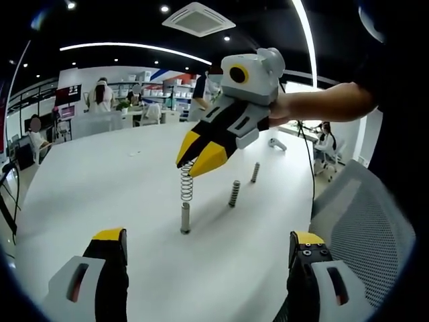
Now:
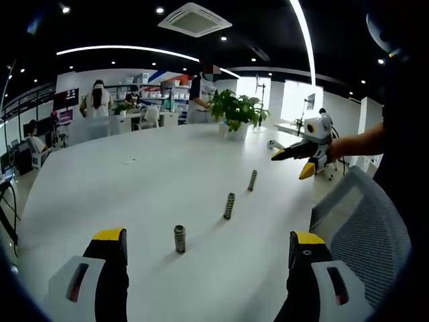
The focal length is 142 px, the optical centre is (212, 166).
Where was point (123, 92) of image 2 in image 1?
[124, 89]
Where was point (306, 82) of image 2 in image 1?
[307, 84]
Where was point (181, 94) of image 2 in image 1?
[182, 93]
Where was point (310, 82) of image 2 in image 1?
[311, 84]
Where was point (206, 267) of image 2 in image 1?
[213, 251]
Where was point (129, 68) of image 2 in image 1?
[131, 65]
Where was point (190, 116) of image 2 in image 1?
[192, 115]
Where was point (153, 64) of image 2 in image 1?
[156, 62]
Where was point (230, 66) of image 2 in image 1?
hidden
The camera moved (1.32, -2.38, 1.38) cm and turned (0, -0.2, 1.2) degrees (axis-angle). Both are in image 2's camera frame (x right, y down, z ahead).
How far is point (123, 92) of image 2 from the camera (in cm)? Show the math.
Same point in image 1: (124, 89)
Lens distortion: too large to triangulate
Depth by eye ~ 355.8 cm
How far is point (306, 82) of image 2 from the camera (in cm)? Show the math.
Same point in image 1: (307, 84)
Lens distortion: too large to triangulate
Depth by eye ~ 338.3 cm
